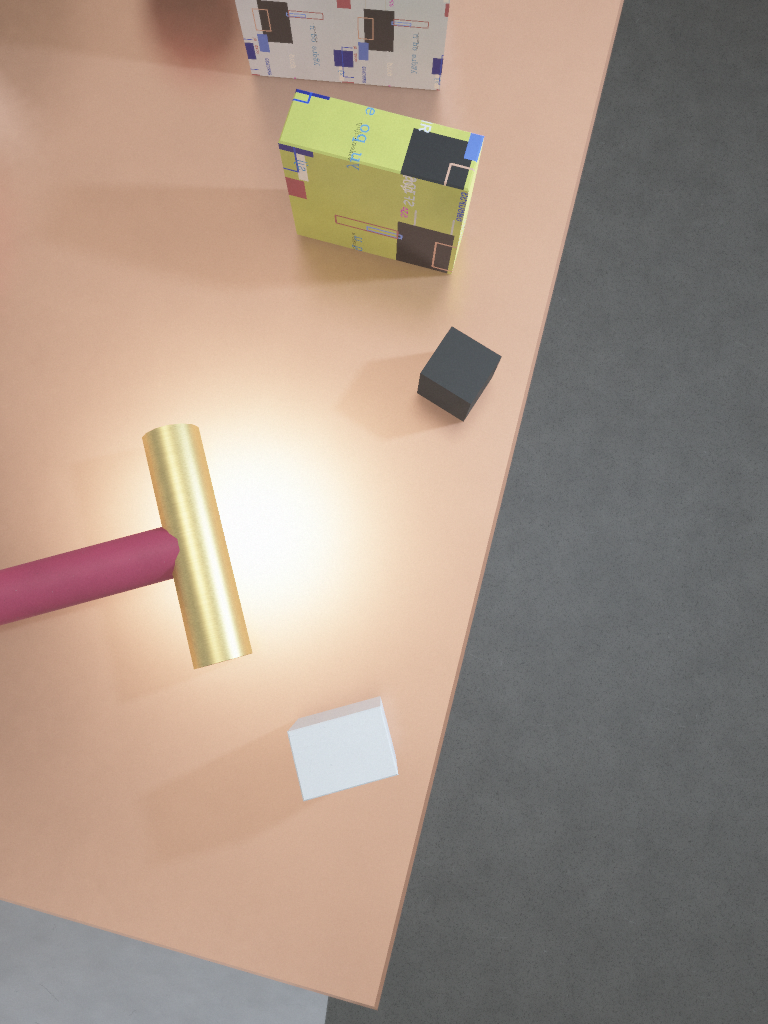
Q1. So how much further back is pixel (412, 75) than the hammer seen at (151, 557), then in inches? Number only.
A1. 2.3

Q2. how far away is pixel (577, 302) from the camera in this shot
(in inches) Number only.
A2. 51.3

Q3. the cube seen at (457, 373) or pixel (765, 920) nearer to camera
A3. cube seen at (457, 373)

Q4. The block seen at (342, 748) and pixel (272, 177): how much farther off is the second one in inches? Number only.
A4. 3.4

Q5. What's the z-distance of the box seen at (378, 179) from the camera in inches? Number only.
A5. 11.5

